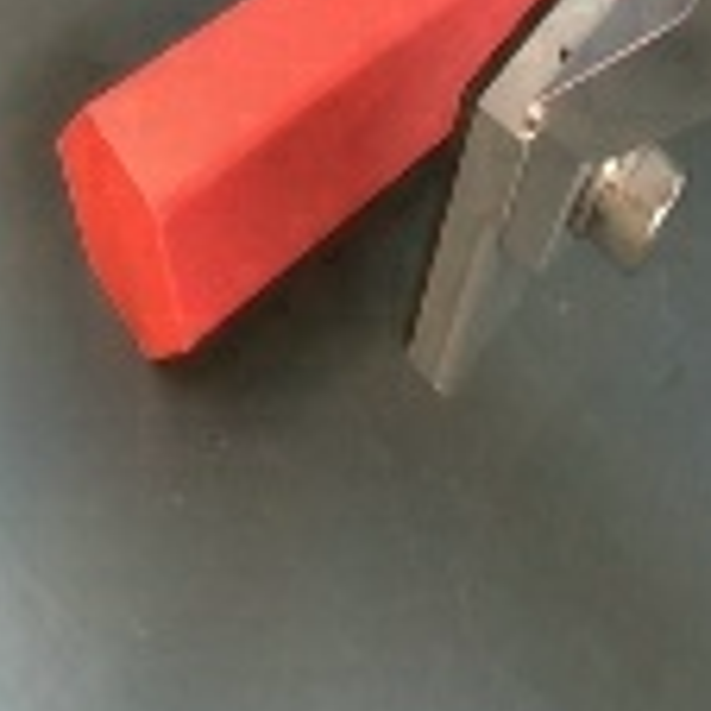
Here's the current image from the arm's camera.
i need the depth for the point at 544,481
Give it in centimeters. 16
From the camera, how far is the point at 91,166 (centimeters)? 14
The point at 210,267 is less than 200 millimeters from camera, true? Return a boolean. true
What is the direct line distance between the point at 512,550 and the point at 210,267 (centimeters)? 5
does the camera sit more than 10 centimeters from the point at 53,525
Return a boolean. true
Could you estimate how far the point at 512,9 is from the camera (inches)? 6
